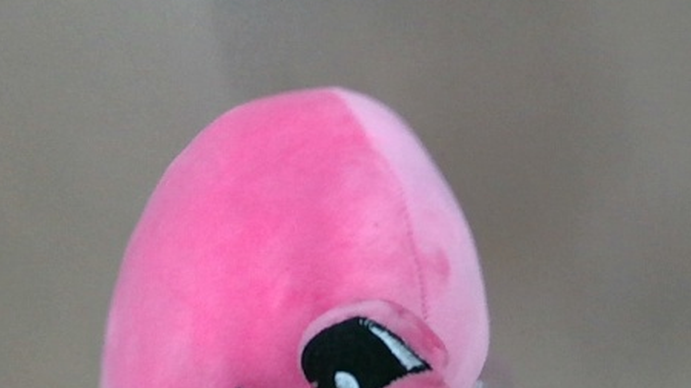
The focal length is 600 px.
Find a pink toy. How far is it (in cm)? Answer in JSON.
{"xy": [304, 232], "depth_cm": 15.3}
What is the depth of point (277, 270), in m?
0.152
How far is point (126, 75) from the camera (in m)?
0.467
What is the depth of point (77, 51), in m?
0.457
